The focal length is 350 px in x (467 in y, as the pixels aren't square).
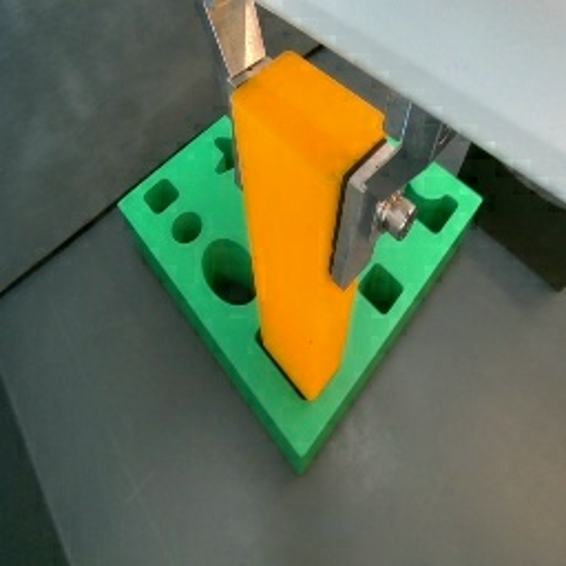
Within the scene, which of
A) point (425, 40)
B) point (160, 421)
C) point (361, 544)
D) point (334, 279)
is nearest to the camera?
point (425, 40)

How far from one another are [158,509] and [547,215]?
1.164 ft

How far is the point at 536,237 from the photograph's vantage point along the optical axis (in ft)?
0.99

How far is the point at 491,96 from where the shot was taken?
6.0 cm

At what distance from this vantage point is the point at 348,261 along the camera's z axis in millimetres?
126

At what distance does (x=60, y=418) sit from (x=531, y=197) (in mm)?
413

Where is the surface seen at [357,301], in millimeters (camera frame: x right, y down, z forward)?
(59, 9, 255)

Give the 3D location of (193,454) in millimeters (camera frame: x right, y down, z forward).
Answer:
(-63, 96, 262)

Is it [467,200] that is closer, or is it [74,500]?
[74,500]

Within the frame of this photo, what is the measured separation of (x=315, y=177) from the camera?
111 mm

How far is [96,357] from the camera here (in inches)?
11.72

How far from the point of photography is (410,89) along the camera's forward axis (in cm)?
7.1

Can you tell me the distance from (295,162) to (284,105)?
0.02 metres

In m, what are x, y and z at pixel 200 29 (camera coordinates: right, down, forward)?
(-0.088, -0.222, 0.397)

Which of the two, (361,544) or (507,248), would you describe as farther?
(507,248)

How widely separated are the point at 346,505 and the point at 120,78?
0.37 meters

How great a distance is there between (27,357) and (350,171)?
0.32 meters

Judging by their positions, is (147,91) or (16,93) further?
(147,91)

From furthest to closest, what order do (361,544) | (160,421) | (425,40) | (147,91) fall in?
(147,91), (160,421), (361,544), (425,40)

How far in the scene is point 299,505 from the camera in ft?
0.80

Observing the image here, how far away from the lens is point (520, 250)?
0.32 meters

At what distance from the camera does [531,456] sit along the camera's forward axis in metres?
0.25

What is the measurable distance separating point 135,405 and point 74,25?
28.0 cm
